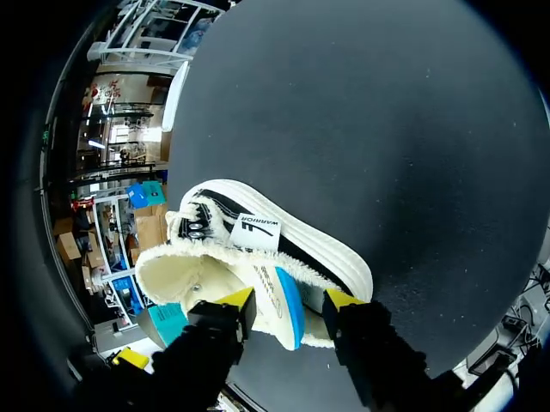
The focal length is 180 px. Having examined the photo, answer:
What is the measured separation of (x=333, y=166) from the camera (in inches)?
5.37

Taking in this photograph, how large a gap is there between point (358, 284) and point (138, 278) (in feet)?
0.55

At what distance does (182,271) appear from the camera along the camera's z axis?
0.14 metres

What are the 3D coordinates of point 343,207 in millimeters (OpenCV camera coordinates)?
(44, -9, 137)

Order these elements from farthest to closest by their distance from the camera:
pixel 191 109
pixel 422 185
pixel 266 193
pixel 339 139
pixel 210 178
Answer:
pixel 191 109
pixel 210 178
pixel 266 193
pixel 339 139
pixel 422 185

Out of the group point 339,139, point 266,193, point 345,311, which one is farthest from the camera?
point 266,193

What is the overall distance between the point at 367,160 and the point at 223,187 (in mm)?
146

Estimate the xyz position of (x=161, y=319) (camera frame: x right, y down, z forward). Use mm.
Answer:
(-314, 254, 320)

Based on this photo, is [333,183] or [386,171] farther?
[333,183]

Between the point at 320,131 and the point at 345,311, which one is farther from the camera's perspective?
the point at 320,131

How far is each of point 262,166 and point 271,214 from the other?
0.196 feet

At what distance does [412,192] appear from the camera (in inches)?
3.99

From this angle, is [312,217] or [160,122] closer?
[312,217]

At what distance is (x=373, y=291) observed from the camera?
0.13 meters

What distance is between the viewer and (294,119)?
0.15 metres

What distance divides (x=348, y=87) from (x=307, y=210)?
115 millimetres

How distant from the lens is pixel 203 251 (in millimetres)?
101

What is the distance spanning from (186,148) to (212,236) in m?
0.31

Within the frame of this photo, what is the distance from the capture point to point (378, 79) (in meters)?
0.10

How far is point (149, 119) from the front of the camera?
2.49 meters

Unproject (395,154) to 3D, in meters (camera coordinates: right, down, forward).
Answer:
(0.076, -0.045, 0.104)

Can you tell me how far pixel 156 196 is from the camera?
45.06 inches

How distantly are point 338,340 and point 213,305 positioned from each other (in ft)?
0.21
